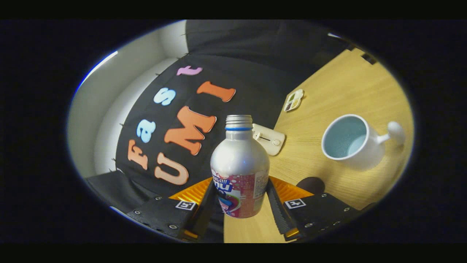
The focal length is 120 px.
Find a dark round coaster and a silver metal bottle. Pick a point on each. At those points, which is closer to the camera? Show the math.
Dark round coaster: pixel (311, 184), depth ~ 20.9 cm
Silver metal bottle: pixel (239, 164), depth ~ 9.9 cm
Depths: 9.9 < 20.9
Closer to the camera: silver metal bottle
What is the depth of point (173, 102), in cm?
73.5
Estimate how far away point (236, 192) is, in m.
0.104
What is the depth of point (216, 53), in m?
0.715
